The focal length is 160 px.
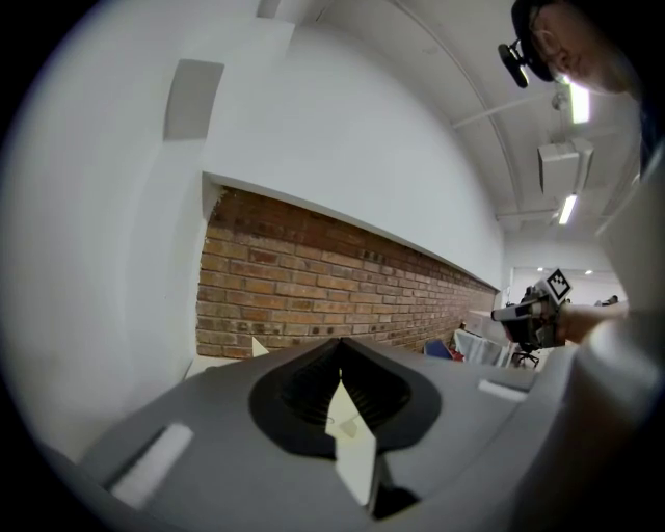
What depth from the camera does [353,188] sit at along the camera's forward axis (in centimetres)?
58.7

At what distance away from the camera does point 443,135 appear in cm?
102.3

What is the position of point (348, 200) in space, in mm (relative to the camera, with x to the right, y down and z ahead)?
(51, -248, 578)

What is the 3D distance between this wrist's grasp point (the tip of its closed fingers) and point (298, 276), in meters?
0.57

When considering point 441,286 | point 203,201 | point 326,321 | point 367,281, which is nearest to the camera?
point 203,201

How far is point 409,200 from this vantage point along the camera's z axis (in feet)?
2.48

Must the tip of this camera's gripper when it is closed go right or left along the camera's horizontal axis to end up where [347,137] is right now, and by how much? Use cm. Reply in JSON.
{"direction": "right", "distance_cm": 4.4}

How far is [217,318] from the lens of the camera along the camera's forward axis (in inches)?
19.67

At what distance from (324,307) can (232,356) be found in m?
0.46

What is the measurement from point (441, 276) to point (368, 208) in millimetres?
1075

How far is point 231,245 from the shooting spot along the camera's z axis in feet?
1.72

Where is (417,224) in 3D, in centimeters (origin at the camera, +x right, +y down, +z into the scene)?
(45.2, -21.6, 79.2)

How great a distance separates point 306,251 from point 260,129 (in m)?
0.50

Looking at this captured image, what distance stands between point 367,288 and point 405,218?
16.52 inches

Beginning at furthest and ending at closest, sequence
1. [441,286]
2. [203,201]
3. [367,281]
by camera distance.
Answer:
[441,286] → [367,281] → [203,201]

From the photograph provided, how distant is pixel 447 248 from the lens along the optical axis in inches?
38.74

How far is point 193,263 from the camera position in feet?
1.42

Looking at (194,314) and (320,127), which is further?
(320,127)

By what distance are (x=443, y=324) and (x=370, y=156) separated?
5.273 ft

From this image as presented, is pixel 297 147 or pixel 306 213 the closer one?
pixel 297 147

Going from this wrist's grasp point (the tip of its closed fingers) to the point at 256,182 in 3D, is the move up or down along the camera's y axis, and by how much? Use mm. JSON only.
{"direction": "up", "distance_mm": 307}

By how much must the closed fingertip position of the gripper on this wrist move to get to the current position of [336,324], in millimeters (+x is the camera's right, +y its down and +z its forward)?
(-4, 251, 638)

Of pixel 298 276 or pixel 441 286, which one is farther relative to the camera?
pixel 441 286

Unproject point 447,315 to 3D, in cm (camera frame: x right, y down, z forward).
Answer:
(115.3, 53.2, 136.4)

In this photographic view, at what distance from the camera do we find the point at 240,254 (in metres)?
0.54

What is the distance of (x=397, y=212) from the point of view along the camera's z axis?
27.92 inches

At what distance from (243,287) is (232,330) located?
0.609ft
